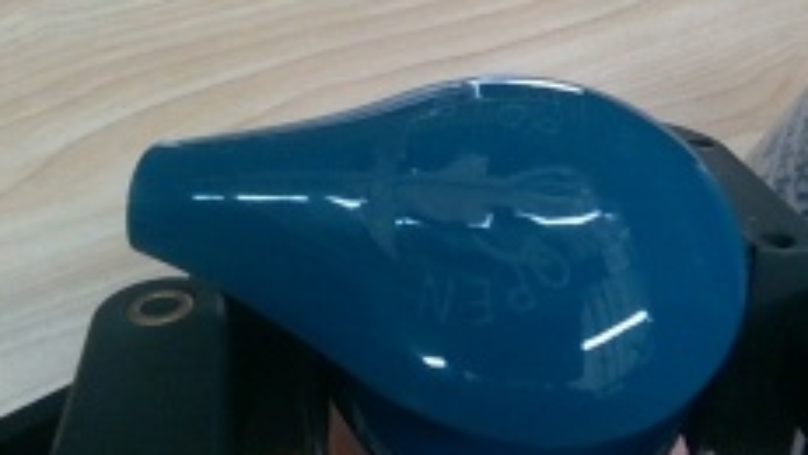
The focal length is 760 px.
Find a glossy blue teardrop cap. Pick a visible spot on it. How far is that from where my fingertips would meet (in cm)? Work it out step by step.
Where the fingertips would meet: pixel (484, 209), depth ≈ 11.4 cm
Glossy blue teardrop cap: pixel (477, 232), depth ≈ 7.1 cm
Ahead = object depth - fingertip depth = 7.1 - 11.4 = -4.3 cm
Right of the fingertips ≈ -0.4 cm
Down from the fingertips ≈ -0.1 cm
Distance = sqrt(ahead^2 + right^2 + down^2) = sqrt((-4.3)^2 + (-0.4)^2 + (-0.1)^2) = 4.3 cm
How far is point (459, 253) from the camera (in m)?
0.071
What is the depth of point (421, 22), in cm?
26.7
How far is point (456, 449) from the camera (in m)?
0.072
